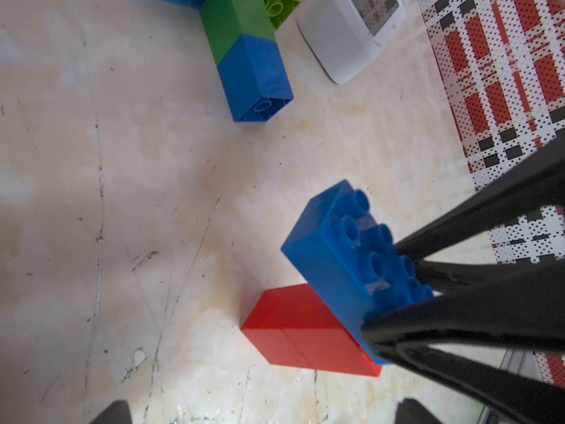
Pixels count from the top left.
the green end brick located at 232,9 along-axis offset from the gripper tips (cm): 16.8
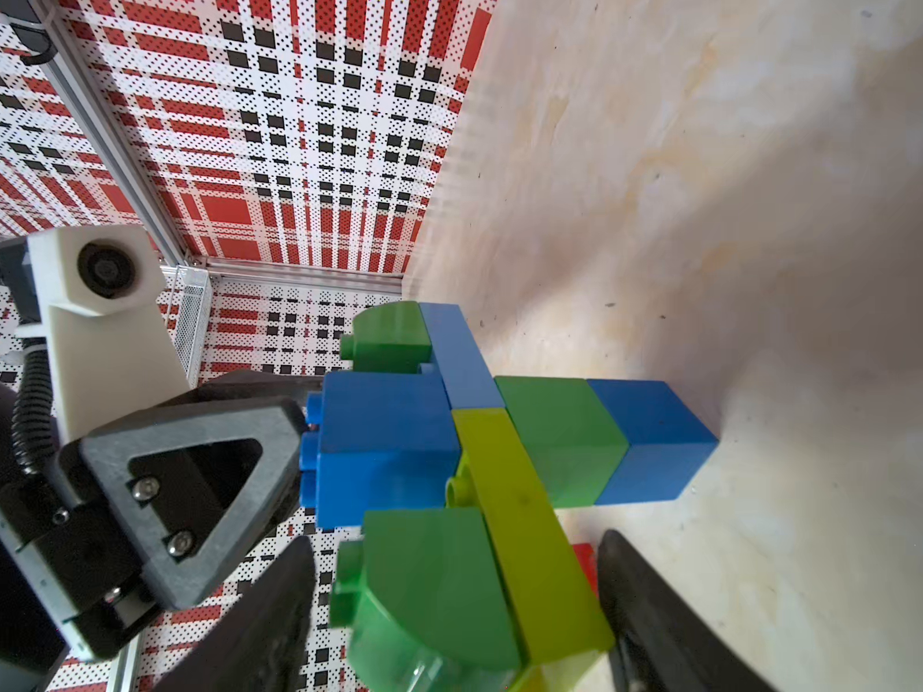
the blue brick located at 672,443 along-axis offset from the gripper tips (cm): 4.1
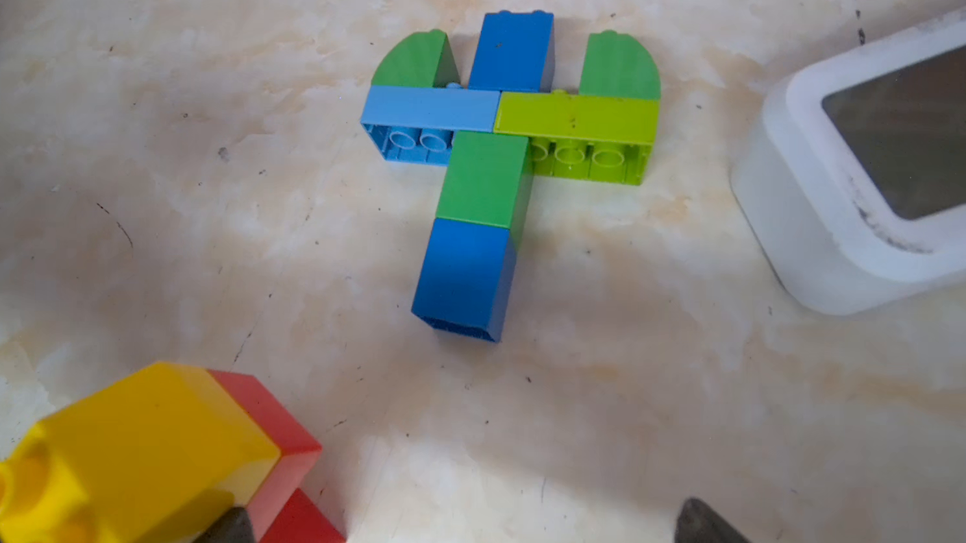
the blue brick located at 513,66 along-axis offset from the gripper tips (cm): 14.8
